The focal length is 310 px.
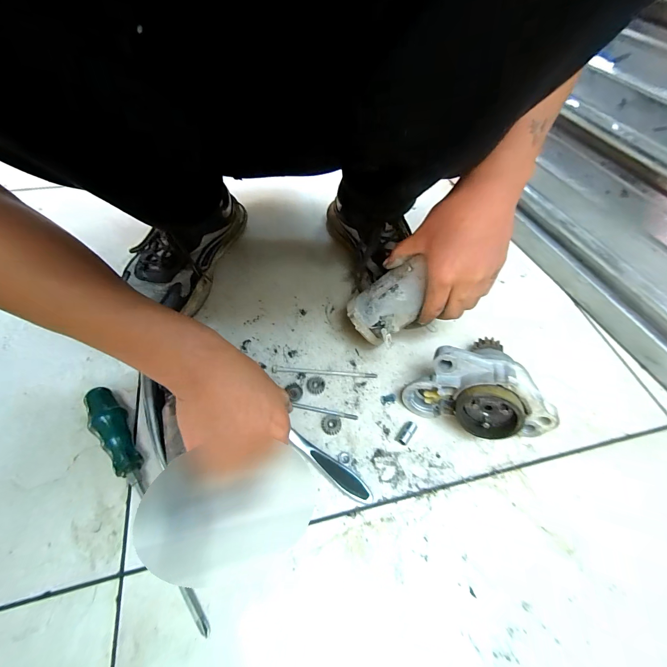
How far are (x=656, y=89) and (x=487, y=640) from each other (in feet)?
1.867

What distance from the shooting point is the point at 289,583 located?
268mm

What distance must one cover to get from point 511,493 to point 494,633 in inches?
4.60

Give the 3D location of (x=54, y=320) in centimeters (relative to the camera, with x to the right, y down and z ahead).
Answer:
(-20.0, -0.9, 21.5)

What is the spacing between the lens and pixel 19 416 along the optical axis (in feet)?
1.051

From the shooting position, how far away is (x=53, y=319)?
21.4cm

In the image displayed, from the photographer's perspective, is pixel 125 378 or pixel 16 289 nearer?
pixel 16 289

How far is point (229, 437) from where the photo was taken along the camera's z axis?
0.790 ft

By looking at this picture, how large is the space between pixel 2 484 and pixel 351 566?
33.8 cm

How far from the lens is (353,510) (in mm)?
302

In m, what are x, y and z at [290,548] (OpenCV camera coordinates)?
(-0.040, 0.198, 0.280)

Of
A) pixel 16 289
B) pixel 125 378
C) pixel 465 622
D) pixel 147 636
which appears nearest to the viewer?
pixel 16 289

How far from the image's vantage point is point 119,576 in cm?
25.7

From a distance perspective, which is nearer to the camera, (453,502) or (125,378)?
(453,502)

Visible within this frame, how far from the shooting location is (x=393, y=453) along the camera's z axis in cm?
33.5

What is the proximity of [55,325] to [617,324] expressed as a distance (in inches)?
24.70

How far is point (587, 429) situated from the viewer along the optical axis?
36.7 cm

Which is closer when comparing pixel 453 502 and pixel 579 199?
pixel 453 502

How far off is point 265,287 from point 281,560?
33.2 centimetres

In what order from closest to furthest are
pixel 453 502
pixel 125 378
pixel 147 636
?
pixel 147 636
pixel 453 502
pixel 125 378

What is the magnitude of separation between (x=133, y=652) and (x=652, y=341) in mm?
634

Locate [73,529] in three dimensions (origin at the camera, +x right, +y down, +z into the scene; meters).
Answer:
(-0.235, 0.177, 0.270)

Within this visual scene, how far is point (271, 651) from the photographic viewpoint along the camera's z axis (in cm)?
24.4
